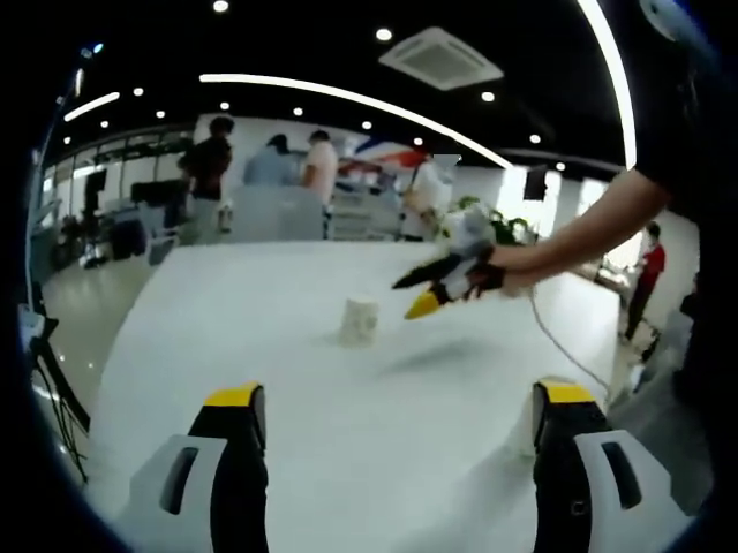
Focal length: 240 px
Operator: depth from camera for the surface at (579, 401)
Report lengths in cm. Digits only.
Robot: 7.1
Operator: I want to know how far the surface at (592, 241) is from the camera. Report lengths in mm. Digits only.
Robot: 270
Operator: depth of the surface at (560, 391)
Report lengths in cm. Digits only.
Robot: 8.6
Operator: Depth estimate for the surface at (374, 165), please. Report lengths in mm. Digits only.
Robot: 5223
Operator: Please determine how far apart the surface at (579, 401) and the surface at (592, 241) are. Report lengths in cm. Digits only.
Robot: 31.4
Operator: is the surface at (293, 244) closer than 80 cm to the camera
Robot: no
